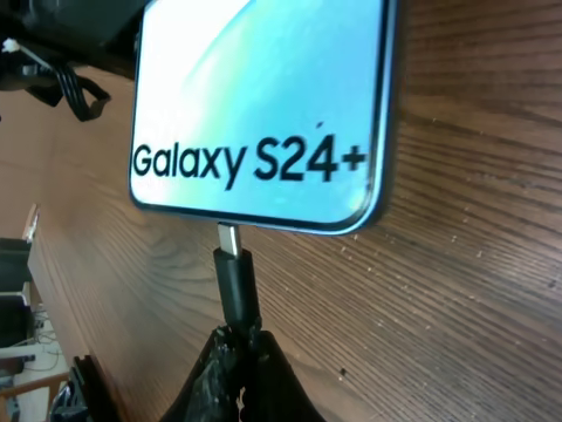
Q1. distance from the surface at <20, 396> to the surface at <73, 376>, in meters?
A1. 2.706 m

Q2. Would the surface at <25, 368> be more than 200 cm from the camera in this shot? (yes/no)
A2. yes

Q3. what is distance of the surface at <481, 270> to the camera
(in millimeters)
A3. 177 mm

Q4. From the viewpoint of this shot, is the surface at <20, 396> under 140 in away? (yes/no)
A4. yes

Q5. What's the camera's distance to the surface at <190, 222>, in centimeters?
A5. 34.5 cm

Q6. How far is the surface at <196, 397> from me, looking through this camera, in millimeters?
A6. 60 mm

